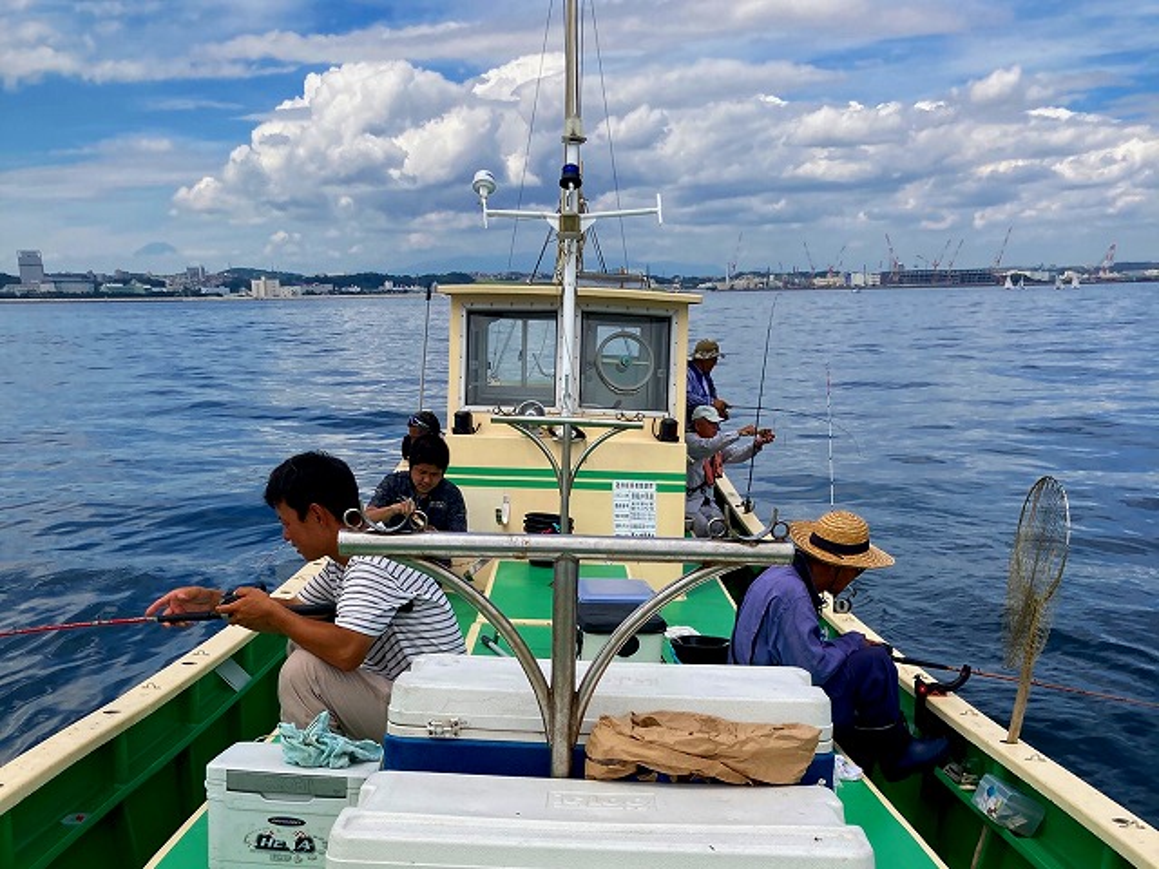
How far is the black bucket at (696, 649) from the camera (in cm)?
457.8
